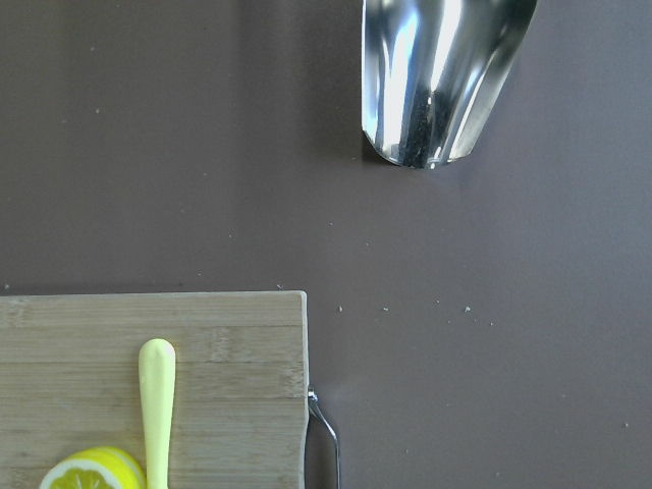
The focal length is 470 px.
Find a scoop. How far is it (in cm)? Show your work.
Location: (438, 56)
Opposite edges: (362, 84), (502, 84)
Span in pixels = 502 - 362 = 140 px
Physical span: about 8.8 cm
Depth = focal length * physical span / span in pixels = 470 * 8.8 / 140 = 29.5 cm
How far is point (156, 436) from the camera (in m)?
0.289
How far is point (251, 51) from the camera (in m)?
0.314
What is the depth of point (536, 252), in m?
0.304
